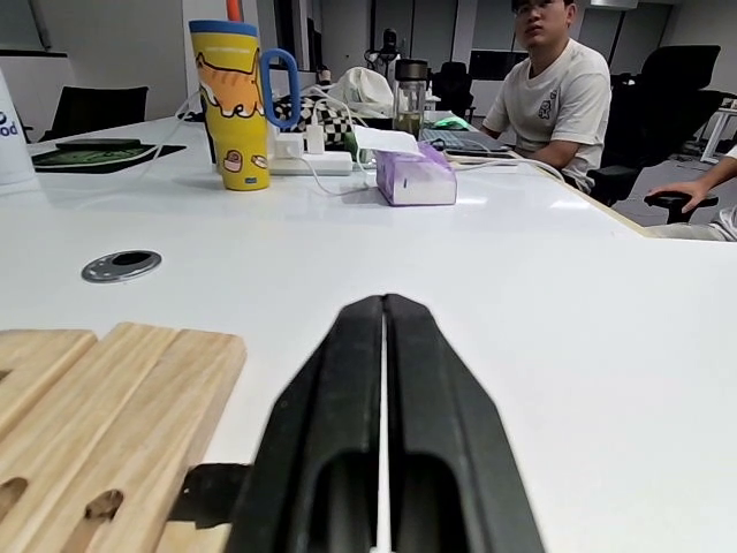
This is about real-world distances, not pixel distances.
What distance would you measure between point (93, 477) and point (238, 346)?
0.080 meters

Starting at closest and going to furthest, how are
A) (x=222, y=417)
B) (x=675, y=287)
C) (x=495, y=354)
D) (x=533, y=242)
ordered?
(x=222, y=417) < (x=495, y=354) < (x=675, y=287) < (x=533, y=242)

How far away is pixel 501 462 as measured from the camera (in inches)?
2.25

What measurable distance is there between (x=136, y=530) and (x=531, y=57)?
1.548 m

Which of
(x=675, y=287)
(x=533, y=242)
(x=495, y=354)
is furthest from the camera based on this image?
(x=533, y=242)

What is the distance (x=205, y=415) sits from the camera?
151 mm

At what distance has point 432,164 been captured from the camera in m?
0.475

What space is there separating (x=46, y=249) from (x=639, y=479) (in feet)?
1.559

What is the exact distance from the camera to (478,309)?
265mm

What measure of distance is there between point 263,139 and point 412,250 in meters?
0.318

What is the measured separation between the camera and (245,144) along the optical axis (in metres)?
0.501

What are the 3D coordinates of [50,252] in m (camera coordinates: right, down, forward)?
(-0.299, -0.037, 0.321)

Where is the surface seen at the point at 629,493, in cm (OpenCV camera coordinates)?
(10.6, 8.4, 14.6)

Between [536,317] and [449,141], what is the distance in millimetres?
853

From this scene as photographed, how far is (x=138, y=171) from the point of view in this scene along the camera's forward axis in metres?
0.614

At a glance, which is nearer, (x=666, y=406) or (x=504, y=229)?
(x=666, y=406)

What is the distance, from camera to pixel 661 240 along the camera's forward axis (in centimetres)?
39.8

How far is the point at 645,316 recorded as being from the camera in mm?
263

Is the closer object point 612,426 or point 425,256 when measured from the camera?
point 612,426

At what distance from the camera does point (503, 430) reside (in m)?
0.062

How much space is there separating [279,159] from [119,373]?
516 mm

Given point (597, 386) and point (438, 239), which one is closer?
point (597, 386)

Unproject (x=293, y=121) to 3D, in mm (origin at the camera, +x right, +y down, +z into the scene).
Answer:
(-123, -257, 525)
